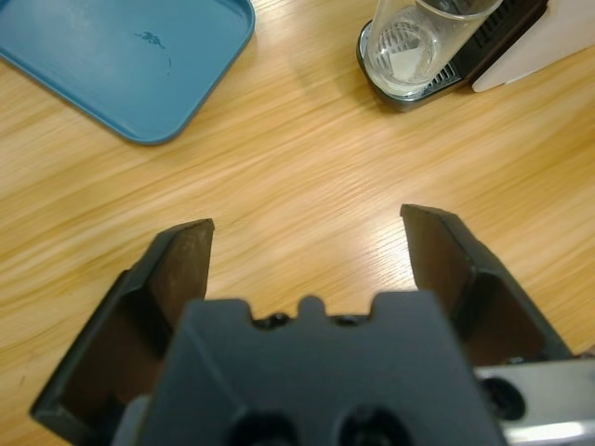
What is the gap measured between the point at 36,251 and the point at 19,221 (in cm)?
3.0

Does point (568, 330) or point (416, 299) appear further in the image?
point (568, 330)

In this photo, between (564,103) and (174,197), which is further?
(564,103)

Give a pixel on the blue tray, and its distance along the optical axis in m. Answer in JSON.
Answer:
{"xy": [122, 65], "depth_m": 0.245}

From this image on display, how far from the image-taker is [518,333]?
0.221ft

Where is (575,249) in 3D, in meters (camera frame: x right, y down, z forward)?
(0.263, 0.008, 0.263)

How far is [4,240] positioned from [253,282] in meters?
0.215

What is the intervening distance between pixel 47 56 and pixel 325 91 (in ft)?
0.840

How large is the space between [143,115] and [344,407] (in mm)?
285

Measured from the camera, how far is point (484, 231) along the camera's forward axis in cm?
25.9

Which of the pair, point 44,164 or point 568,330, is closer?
point 44,164

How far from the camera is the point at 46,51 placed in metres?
0.241

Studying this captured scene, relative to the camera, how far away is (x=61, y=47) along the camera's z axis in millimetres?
242

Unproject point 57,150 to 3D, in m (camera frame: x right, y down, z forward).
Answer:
(-0.215, -0.078, 0.236)

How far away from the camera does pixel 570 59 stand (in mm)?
280

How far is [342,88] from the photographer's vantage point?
26.0 centimetres

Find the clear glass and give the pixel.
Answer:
(423, 42)

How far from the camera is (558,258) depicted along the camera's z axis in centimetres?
26.1

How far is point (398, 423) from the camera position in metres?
0.039
